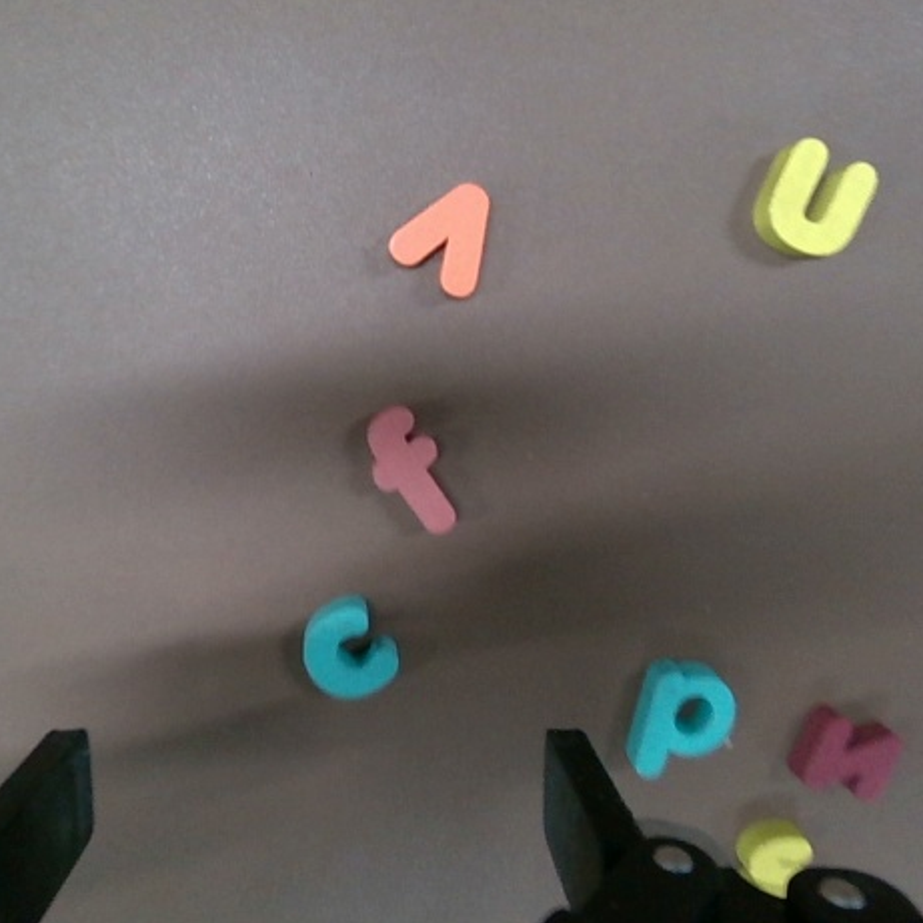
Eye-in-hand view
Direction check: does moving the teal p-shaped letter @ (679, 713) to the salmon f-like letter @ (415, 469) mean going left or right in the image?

left

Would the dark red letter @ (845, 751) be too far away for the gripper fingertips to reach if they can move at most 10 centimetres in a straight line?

yes

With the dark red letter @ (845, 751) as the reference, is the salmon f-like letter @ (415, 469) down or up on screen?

up

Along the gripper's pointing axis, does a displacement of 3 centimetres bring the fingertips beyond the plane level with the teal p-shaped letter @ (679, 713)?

no

